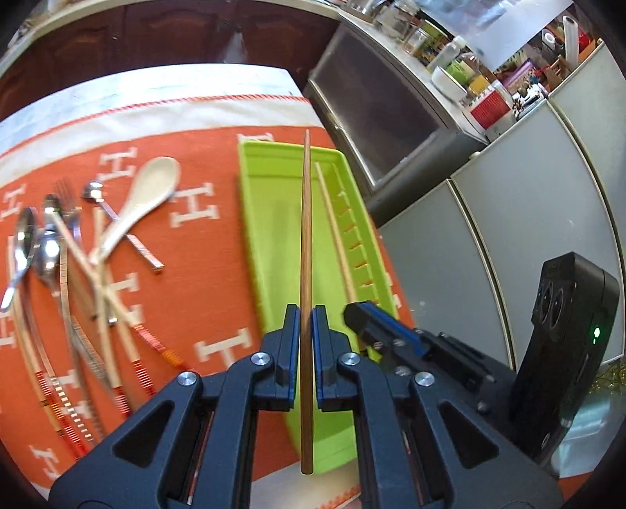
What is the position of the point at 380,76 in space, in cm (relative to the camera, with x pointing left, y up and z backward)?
(-22.2, 50.9, -56.9)

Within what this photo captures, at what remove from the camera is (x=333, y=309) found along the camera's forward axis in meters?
0.235

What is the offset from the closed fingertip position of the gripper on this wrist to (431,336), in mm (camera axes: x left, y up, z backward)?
(-86, -27, -11)

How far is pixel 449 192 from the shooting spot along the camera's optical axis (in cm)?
51.2

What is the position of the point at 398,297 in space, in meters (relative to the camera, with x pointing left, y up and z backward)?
(-0.112, -0.061, -0.275)

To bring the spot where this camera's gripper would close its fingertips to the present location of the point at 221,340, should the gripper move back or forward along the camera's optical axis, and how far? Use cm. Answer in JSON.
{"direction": "forward", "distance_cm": 5.3}

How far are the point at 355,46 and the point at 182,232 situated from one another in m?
0.826

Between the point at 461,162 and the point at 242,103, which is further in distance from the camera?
the point at 461,162

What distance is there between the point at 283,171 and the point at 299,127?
0.377 ft

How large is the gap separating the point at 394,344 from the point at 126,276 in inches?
8.40

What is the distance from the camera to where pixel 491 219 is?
1.390 feet

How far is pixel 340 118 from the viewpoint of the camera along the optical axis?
758 millimetres

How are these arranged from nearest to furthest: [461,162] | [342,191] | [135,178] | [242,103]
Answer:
[135,178] → [342,191] → [242,103] → [461,162]

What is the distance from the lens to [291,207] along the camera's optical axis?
0.856ft

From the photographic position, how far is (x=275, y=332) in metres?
0.101

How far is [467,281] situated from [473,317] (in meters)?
0.092

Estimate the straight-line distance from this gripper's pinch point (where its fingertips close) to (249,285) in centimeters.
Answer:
9.6

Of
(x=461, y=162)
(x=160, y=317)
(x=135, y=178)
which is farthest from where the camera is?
(x=461, y=162)

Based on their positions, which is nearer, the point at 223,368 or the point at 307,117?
the point at 223,368

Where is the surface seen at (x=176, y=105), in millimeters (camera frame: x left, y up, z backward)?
(178, 194, -255)

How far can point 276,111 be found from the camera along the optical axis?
323 millimetres

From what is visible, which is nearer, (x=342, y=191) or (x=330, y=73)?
(x=342, y=191)

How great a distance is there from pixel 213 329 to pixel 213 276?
46 mm

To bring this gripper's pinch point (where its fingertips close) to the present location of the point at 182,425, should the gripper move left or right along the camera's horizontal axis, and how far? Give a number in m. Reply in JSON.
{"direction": "left", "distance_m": 0.034}

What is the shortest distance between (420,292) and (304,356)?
0.606 metres

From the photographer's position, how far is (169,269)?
187 millimetres

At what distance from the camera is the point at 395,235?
698 mm
